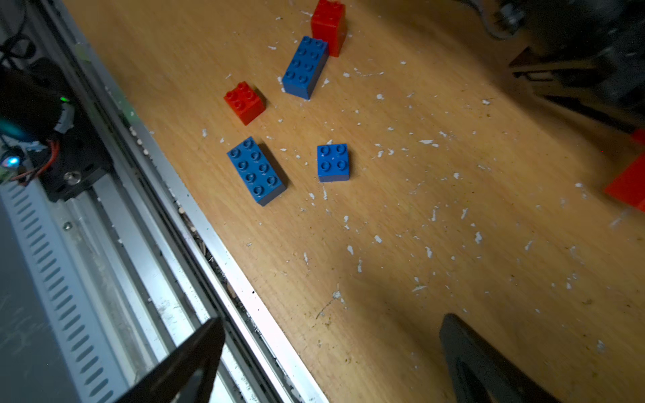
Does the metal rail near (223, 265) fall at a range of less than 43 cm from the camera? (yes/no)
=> Yes.
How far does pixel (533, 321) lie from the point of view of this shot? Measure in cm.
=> About 19.9 cm.
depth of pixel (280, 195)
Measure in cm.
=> Maybe 24.4 cm.
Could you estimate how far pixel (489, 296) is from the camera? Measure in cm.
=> It's roughly 20.6 cm from the lens.
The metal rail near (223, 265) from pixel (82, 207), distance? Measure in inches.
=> They're about 7.1 in apart.
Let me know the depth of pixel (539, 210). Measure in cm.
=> Close to 22.0 cm.
